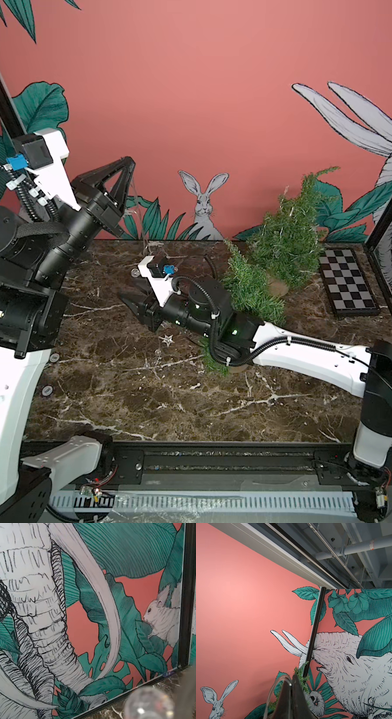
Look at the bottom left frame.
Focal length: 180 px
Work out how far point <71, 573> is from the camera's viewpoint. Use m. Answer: 0.453 m.
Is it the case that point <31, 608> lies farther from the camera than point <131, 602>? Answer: No.
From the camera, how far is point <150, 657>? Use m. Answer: 0.661 m.
